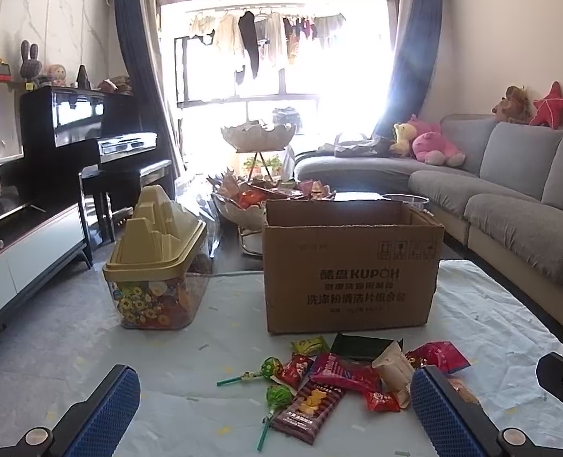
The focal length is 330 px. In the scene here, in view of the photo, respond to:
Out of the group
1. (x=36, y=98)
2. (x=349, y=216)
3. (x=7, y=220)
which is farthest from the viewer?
(x=36, y=98)

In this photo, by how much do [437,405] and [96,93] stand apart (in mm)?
2561

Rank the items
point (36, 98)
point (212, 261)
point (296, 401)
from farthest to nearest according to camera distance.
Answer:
point (36, 98)
point (212, 261)
point (296, 401)

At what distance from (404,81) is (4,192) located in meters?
3.199

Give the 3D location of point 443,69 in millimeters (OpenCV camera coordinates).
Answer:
(1564, -1600, 2670)

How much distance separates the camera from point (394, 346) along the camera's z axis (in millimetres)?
333

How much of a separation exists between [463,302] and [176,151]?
2706mm

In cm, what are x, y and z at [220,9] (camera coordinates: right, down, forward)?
(-63.8, -245.2, 301.0)

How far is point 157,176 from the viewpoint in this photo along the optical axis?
2.402 meters

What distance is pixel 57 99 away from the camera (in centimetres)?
146.4

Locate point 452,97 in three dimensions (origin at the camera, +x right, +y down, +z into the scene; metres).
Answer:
(1.661, -1.344, 2.748)

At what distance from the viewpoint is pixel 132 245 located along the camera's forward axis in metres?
0.419

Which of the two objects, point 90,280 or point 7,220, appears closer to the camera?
point 7,220

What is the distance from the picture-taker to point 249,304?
1.660ft

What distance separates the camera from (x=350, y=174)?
2.103 meters

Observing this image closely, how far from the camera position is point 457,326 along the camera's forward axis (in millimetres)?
426

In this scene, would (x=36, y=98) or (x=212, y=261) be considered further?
(x=36, y=98)

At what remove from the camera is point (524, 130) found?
5.406 ft

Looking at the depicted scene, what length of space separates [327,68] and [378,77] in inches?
25.06

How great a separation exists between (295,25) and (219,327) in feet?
11.902

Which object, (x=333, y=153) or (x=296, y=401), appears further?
(x=333, y=153)

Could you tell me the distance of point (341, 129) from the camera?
167.96 inches

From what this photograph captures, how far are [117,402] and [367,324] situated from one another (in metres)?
0.393
